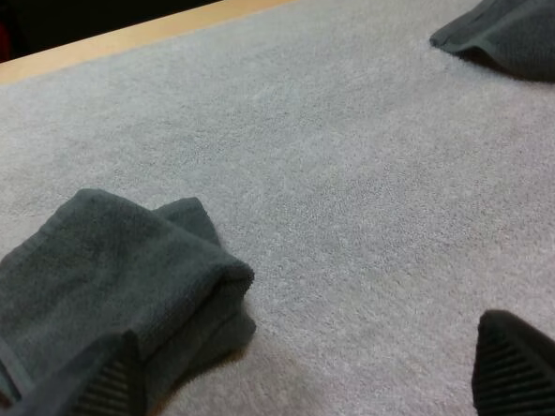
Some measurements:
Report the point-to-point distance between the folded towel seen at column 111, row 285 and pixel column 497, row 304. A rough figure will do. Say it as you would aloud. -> Twenty-five centimetres
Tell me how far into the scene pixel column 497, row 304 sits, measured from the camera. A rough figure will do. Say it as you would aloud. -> Thirty-seven centimetres
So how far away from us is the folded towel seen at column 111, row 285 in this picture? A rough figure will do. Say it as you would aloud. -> Thirty-seven centimetres
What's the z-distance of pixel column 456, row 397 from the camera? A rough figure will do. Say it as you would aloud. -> Thirty-three centimetres
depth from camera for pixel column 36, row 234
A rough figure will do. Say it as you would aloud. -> Forty-one centimetres
